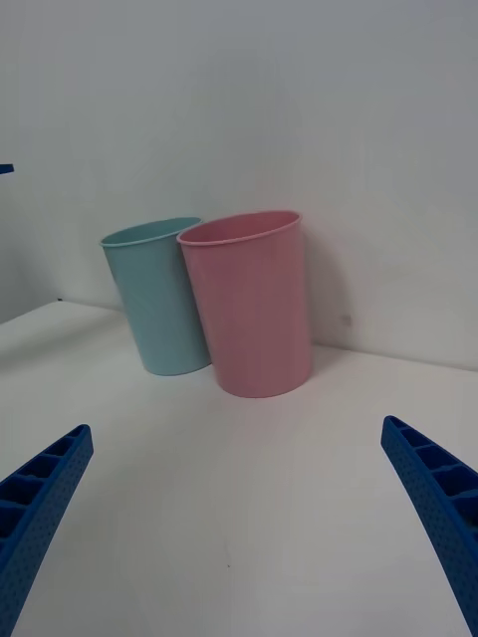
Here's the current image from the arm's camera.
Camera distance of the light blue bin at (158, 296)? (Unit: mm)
571 mm.

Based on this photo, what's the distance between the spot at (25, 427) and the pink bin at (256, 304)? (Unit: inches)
15 in.

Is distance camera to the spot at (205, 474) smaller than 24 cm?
No.

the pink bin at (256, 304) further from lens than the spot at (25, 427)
No.

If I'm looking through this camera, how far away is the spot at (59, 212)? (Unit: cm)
92 cm.

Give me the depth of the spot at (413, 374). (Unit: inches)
20 in.

